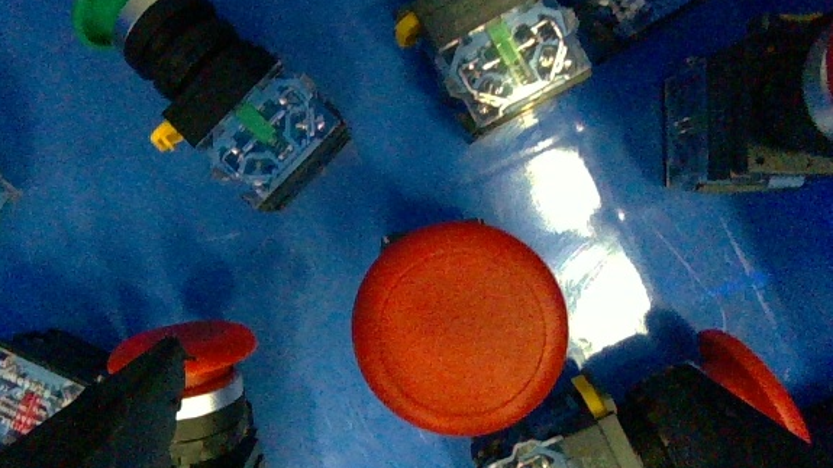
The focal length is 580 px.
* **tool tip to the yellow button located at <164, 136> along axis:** 2.8 inches
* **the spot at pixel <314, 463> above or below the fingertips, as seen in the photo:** below
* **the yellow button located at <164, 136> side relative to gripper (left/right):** left
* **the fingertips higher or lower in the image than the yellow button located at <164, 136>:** lower
